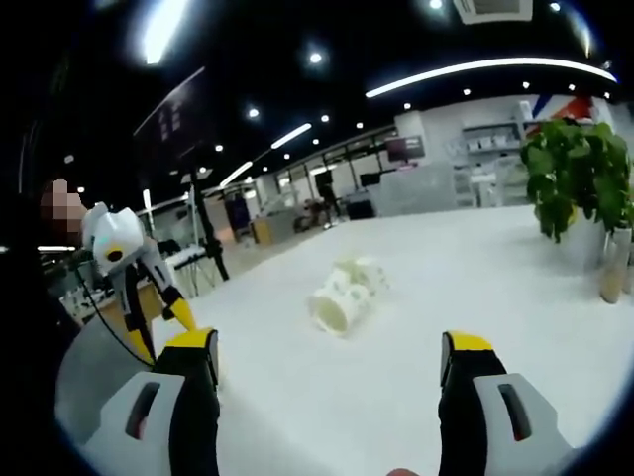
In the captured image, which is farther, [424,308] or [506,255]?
[506,255]

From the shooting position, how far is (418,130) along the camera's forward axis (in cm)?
425.4

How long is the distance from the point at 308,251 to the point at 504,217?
82.7 cm

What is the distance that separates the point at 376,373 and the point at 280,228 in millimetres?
5577

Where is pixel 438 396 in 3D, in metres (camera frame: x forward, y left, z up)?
(0.154, -0.118, -0.164)

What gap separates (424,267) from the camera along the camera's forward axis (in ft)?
1.502

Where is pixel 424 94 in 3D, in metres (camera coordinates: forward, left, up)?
(3.472, -2.172, 3.274)

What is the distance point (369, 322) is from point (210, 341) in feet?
0.937

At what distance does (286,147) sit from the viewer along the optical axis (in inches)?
213.99

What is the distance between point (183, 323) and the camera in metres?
0.192

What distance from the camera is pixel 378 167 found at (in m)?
5.543

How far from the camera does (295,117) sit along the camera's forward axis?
3789 mm

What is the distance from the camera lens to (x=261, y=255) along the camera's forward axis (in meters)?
4.608

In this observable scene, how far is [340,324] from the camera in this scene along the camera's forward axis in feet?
1.030

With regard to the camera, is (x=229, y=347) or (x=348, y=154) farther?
(x=348, y=154)

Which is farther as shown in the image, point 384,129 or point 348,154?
point 348,154

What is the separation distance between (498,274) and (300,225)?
5.797 m
